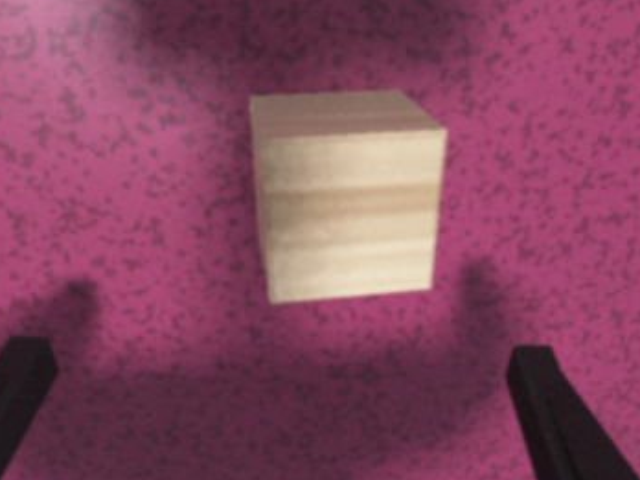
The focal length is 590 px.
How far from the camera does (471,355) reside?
16.9 cm

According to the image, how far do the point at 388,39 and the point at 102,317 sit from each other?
3.65 inches

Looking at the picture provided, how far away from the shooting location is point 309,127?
104 mm

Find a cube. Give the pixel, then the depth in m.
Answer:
(346, 194), 0.104 m

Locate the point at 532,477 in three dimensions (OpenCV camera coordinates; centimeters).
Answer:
(7.4, 8.3, 19.9)

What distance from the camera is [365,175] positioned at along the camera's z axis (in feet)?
0.338

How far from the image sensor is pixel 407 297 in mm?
156

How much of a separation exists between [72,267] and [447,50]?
0.097m

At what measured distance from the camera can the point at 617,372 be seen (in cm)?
18.2

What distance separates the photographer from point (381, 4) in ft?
0.401

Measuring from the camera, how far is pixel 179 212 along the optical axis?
0.443ft

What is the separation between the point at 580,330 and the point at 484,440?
48 mm

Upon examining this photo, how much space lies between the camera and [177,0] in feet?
0.381

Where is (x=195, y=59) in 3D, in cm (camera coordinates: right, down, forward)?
(-2.5, -3.6, 12.1)

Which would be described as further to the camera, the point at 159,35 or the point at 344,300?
the point at 344,300
